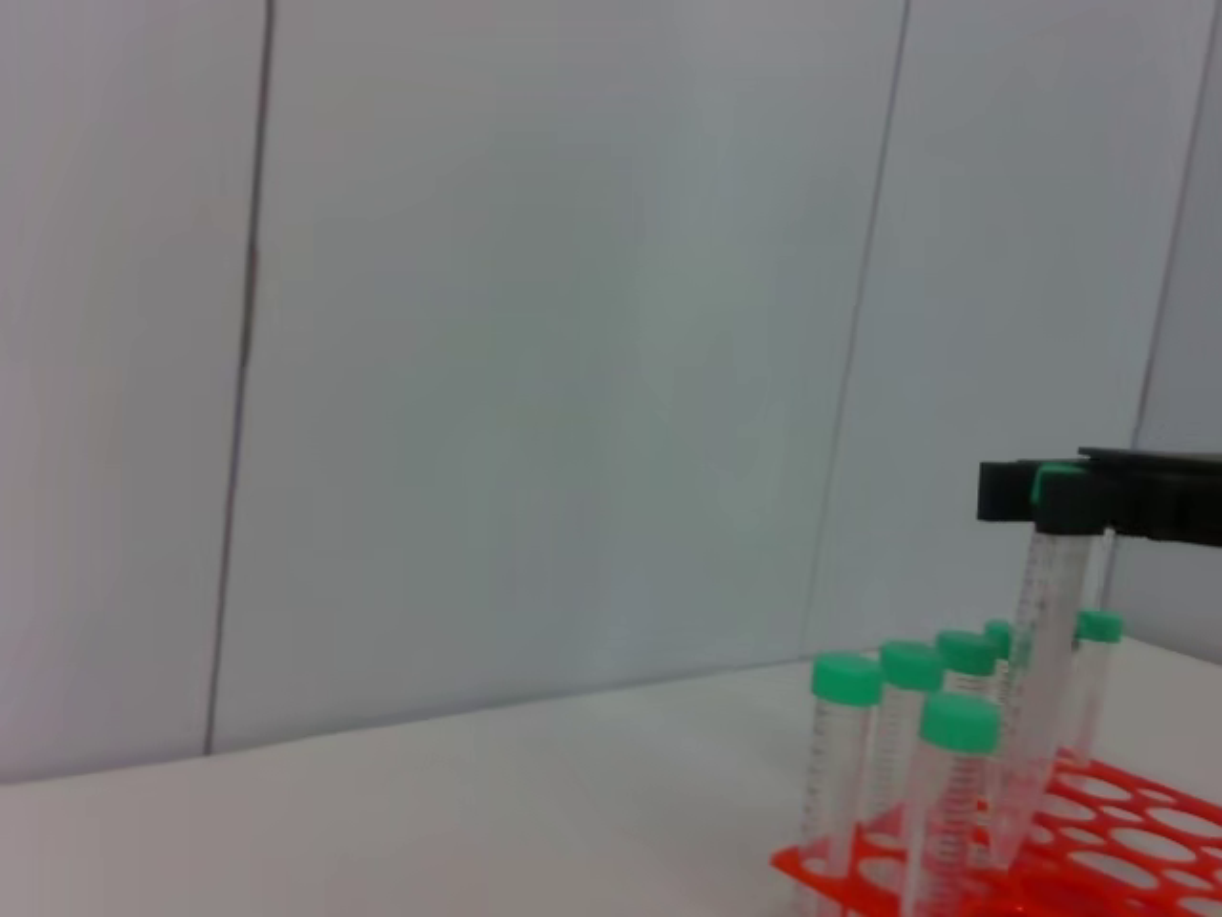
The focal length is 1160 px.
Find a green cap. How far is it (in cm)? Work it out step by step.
Pixel: (957, 721)
Opposite edges: (956, 751), (964, 697)
Apparent size = √((964 − 956)² + (751 − 697)²) = 55 px
Physical size ≈ 1.6 cm
Depth = focal length × physical size ÷ apparent size = 1160 × 1.6 ÷ 55 = 33.7 cm
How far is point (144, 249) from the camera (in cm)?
45.1
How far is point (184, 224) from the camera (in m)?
0.458
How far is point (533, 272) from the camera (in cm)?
55.7
